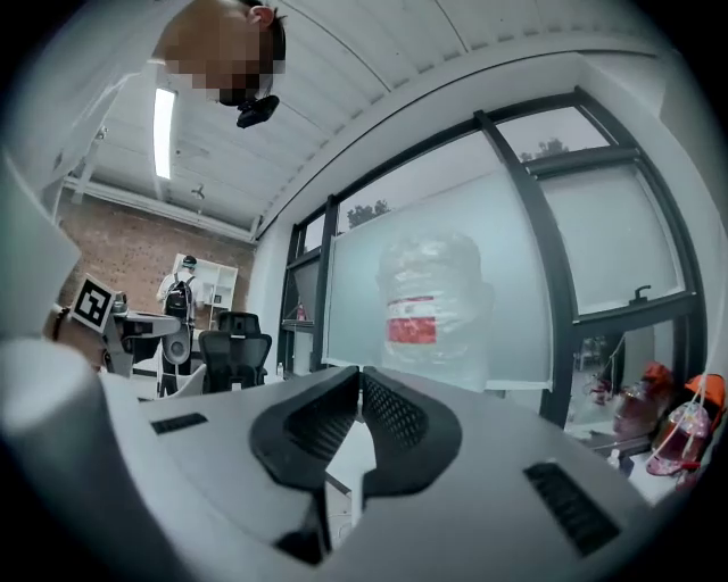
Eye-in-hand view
Which is nearer in depth, the spot at (315, 215) or the bottle at (430, 314)? the bottle at (430, 314)
Of the spot at (231, 308) and the spot at (290, 157), is the latter farther from the camera? (Y/N) N
How much farther than the spot at (407, 136) is the spot at (346, 164) from the camera? Measure in meters. 0.35 metres
Checking: how far is the spot at (347, 263) from my camera right now? Measure in meters. 1.59 metres
How far is the bottle at (430, 314) to the spot at (231, 308)? Measure in meters. 3.20 metres
Determine the distance from the spot at (290, 157) to the spot at (407, 232). Measure in meters. 1.67 metres
What's the depth of the spot at (407, 232) in this frame? Measure in meters. 1.20 metres
